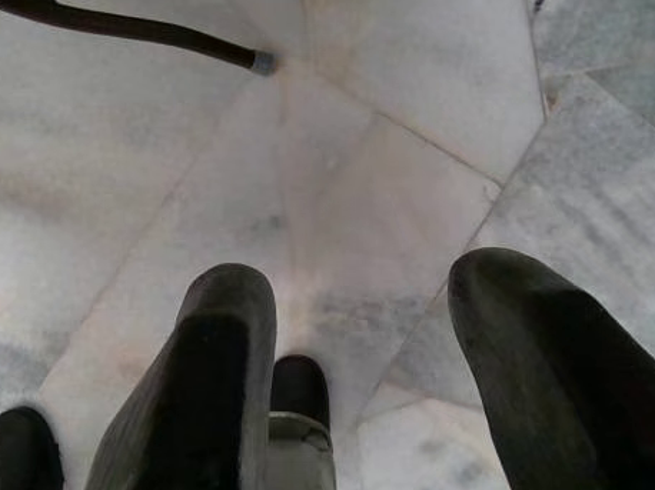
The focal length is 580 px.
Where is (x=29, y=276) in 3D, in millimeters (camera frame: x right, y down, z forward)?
(-346, 37, 653)

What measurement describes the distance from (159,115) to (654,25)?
58.2cm

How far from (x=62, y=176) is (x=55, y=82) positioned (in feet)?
0.374

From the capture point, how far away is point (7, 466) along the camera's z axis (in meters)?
0.596

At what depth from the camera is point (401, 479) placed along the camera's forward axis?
24.98 inches

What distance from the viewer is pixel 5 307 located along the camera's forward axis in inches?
25.59

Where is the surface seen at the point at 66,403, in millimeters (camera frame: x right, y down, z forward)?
(-297, 181, 640)

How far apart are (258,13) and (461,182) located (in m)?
0.309

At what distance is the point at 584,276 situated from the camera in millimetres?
663

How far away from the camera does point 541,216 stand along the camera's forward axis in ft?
2.190

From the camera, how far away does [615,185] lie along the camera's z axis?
673mm

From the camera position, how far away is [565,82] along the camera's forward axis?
0.682 m

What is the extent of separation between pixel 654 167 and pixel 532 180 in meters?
0.139

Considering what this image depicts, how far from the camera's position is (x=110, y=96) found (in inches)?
26.40

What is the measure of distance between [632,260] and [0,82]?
0.764 m

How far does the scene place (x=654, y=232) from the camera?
2.197 feet

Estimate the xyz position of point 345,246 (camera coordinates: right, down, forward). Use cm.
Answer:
(2.0, 0.2, 65.7)

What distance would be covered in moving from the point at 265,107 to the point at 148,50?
6.13 inches
